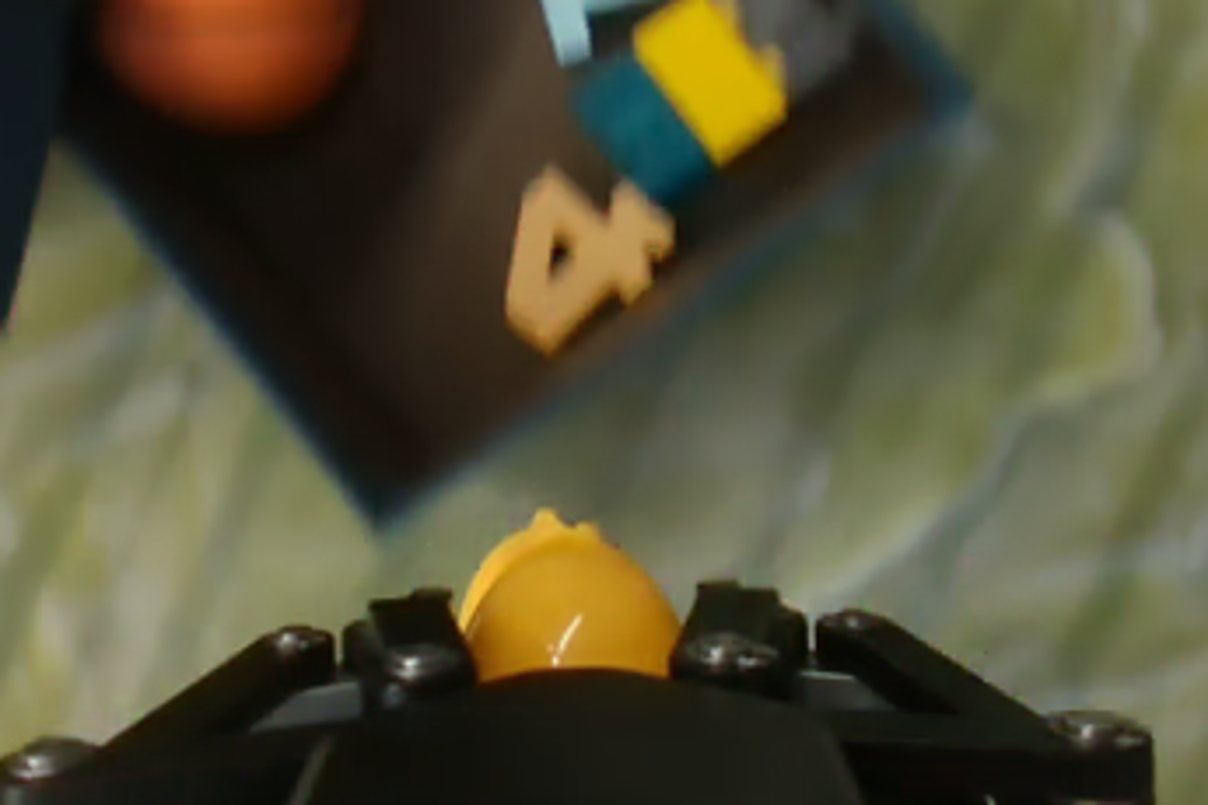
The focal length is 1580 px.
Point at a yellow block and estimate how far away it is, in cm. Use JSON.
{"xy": [719, 82], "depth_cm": 34.1}
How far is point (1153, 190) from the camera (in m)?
0.37
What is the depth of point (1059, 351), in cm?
37.4
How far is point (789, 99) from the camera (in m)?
0.35
